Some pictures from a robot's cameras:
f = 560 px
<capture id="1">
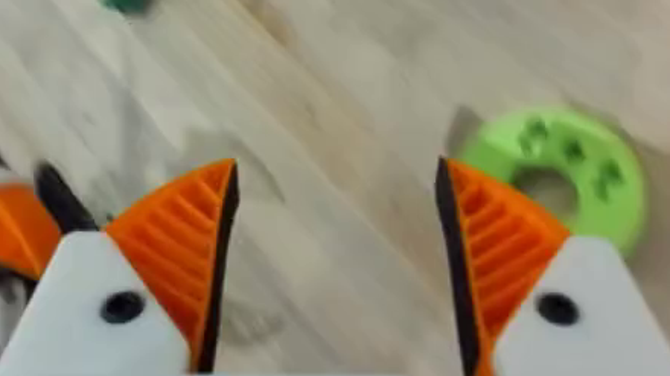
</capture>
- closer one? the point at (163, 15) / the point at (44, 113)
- The point at (163, 15)
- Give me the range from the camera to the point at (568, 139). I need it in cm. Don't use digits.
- Twenty-six centimetres
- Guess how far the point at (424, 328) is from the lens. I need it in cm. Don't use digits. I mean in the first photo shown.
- Thirty-five centimetres
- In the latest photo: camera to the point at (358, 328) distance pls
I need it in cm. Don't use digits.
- Thirty-eight centimetres
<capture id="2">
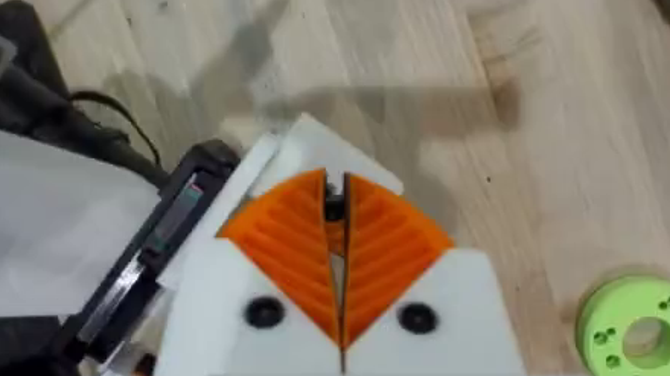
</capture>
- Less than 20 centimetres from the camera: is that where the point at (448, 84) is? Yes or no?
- No
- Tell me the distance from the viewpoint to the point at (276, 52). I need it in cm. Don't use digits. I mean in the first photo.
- Thirty-eight centimetres
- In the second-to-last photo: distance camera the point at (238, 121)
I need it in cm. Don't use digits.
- Forty-one centimetres
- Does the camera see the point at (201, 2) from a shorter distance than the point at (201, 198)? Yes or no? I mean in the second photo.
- No
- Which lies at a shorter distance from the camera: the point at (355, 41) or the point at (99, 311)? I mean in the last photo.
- The point at (99, 311)
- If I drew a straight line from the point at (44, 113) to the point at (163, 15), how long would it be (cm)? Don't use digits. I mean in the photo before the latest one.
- Twenty-one centimetres
